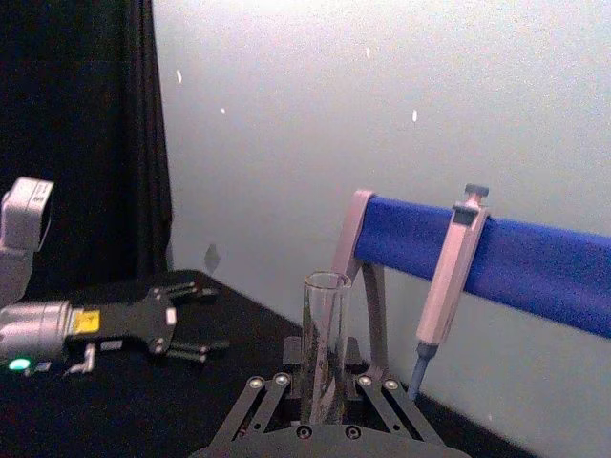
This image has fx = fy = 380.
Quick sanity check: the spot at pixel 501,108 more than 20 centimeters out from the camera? yes
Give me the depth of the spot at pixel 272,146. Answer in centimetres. 66.6 centimeters or so.
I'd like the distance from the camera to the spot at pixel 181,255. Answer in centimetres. Somewhere near 97.5 centimeters.
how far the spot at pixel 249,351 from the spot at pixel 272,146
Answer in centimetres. Roughly 34.7 centimeters.
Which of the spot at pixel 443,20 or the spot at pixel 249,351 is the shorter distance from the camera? The spot at pixel 443,20 is closest.
